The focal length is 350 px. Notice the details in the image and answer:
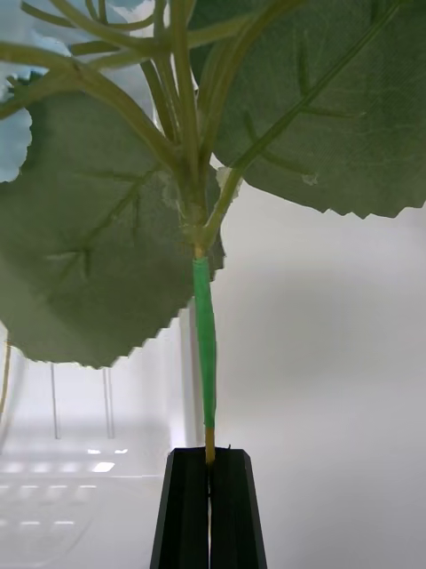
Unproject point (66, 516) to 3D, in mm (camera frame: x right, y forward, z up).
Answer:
(-117, 278, -187)

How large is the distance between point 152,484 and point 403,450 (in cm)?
21.0

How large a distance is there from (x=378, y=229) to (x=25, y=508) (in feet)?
1.21

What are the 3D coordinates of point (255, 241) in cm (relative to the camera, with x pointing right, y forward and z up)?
(3.7, 29.5, 3.7)

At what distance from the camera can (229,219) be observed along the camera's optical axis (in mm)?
296

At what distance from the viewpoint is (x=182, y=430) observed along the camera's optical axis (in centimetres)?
29.2

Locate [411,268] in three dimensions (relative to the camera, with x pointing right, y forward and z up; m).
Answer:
(0.164, 0.282, 0.013)

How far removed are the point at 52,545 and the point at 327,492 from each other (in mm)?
229

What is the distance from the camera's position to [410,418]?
0.28 meters

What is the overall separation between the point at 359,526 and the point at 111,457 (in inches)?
8.45

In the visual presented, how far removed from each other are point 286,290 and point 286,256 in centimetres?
2.8

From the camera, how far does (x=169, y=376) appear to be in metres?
0.29

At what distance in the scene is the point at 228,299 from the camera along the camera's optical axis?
0.972ft

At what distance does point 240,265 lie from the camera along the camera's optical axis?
0.970ft

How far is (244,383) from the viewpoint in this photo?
294 mm

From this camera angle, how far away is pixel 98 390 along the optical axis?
0.30 metres

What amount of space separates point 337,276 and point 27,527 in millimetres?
316

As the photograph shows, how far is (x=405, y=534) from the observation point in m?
0.28
